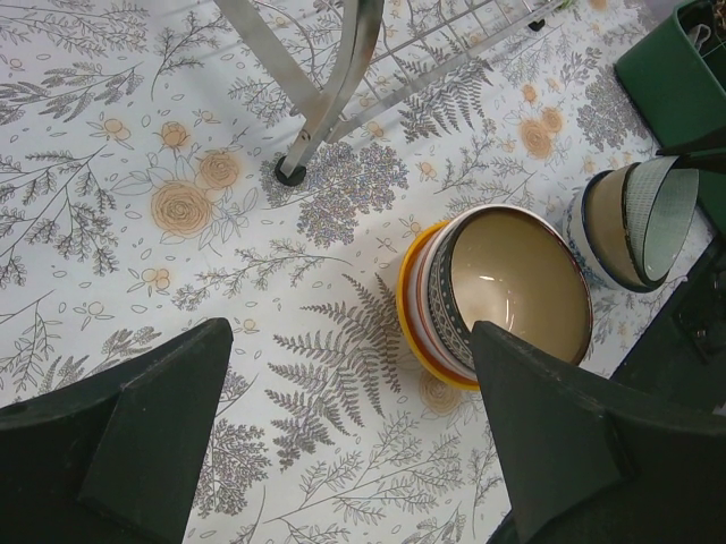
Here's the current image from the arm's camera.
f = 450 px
Work out how far the point at x=458, y=51 is from the camera's viewpoint. In centimetres, please.
Answer:
45.4
What distance separates the point at x=570, y=372 from the camera, in centimetres?
Answer:
9.7
depth of the point at x=564, y=158
In centimetres, please.
Answer:
48.1
Say the depth of the point at x=488, y=188. In centimetres, please.
Answer:
42.6
